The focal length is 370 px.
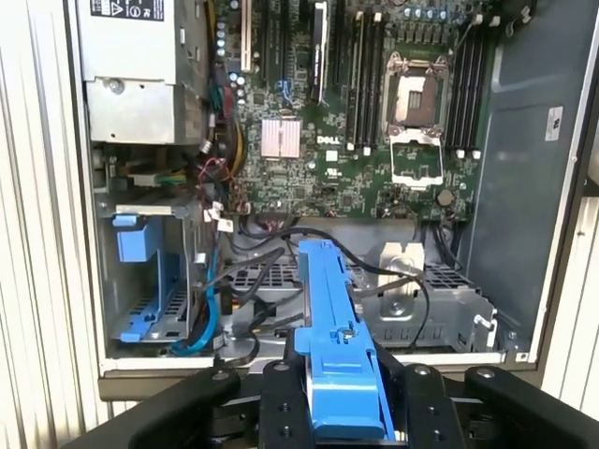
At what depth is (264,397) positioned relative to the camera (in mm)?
95

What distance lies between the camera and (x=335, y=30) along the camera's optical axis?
0.42 meters

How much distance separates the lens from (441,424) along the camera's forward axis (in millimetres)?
83

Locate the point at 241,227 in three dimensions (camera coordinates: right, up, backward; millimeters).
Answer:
(-72, 2, -463)

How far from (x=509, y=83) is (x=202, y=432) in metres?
0.47

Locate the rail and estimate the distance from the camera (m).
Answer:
(338, 354), 0.116 m

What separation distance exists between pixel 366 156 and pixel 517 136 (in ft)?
0.54

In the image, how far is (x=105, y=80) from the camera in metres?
0.28

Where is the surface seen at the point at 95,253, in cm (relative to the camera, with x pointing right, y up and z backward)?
(-16.9, -1.9, -30.5)

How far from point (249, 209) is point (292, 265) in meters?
0.09

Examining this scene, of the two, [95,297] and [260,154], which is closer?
[95,297]

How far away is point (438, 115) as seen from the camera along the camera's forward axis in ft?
1.48

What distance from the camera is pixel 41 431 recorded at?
0.53 m

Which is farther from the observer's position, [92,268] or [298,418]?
[92,268]

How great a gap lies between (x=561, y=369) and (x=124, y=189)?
27.19 inches

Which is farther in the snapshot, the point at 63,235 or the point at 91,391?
the point at 91,391

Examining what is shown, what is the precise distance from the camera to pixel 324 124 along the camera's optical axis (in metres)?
0.44

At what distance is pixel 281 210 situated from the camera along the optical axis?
465 mm
